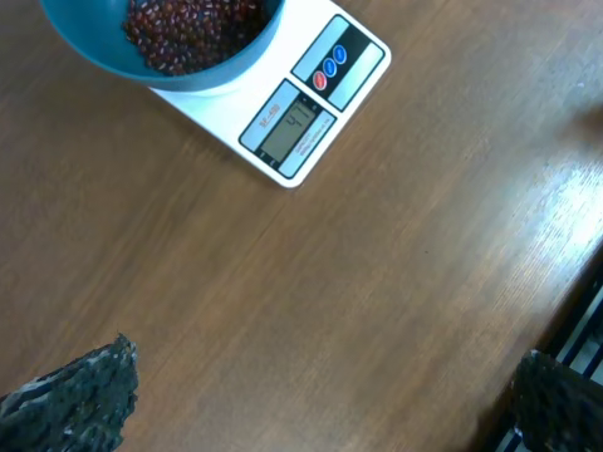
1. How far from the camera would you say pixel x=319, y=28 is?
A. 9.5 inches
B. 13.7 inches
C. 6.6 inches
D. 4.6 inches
B
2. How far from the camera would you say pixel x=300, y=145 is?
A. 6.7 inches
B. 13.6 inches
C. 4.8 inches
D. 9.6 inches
B
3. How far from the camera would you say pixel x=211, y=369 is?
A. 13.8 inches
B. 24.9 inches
A
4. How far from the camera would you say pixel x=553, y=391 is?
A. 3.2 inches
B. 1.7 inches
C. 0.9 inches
A
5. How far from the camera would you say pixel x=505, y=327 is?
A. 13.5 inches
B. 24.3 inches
A
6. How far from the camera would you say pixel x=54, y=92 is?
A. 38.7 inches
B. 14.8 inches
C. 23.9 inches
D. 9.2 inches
B
